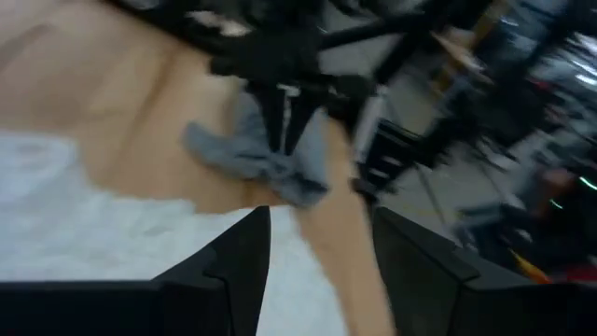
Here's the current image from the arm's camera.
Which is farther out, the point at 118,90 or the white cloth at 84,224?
It's the point at 118,90.
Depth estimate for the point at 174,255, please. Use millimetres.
Estimated at 263 mm.
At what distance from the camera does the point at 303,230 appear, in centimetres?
Roughly 36.6 cm from the viewpoint.
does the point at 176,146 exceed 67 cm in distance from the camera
no
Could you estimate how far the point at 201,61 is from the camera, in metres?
Approximately 0.492 m.
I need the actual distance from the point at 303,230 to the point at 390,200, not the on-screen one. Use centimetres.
188.1 cm
